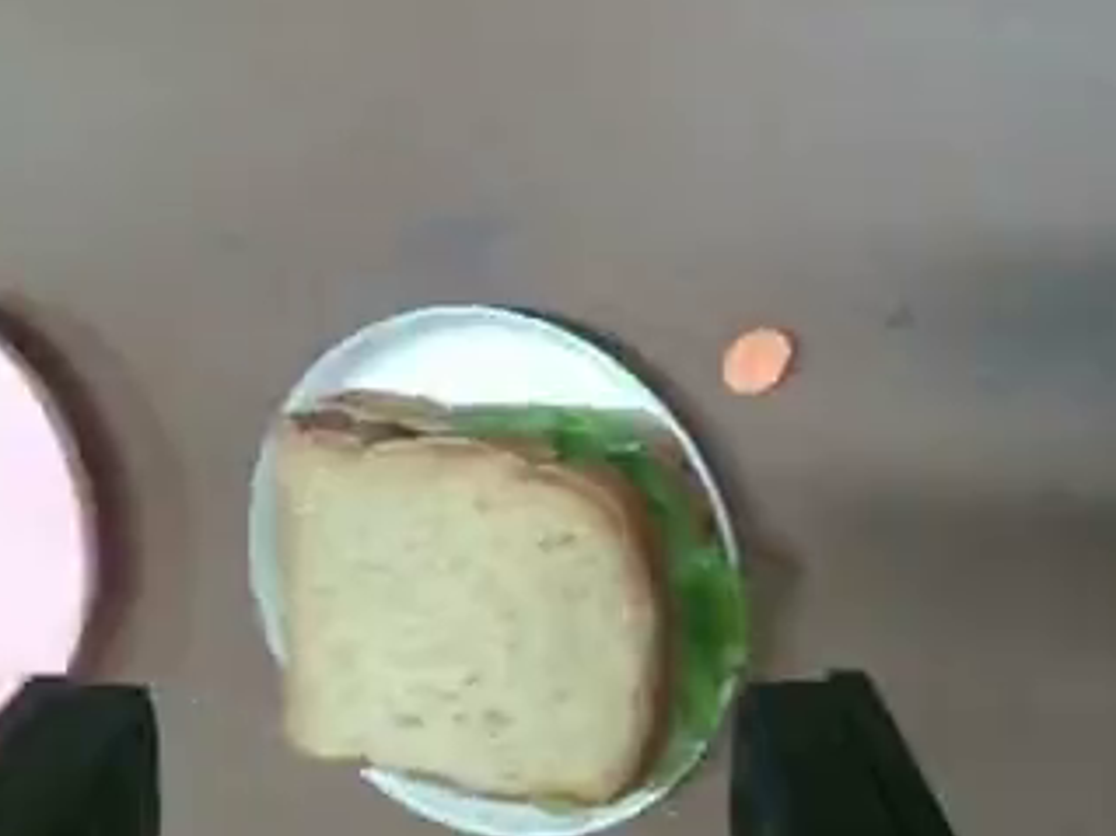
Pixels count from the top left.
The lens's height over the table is 41.3cm.
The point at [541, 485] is 6.4cm above the table.
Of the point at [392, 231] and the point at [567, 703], the point at [392, 231] is lower.
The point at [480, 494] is 6.2cm above the table.
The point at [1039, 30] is 0.0cm above the table.
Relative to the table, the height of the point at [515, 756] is 6.9cm.
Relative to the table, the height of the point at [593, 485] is 6.1cm.
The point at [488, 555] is 6.5cm above the table.
